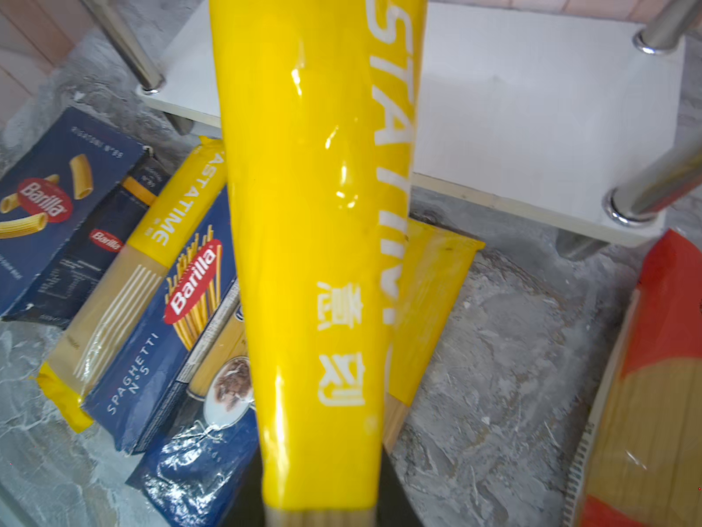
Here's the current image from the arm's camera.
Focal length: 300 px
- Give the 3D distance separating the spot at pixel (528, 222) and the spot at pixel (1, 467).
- ~21.7 in
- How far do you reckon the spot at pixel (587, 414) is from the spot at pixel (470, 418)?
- ~3.3 in
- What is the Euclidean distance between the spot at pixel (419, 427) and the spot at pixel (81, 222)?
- ~13.7 in
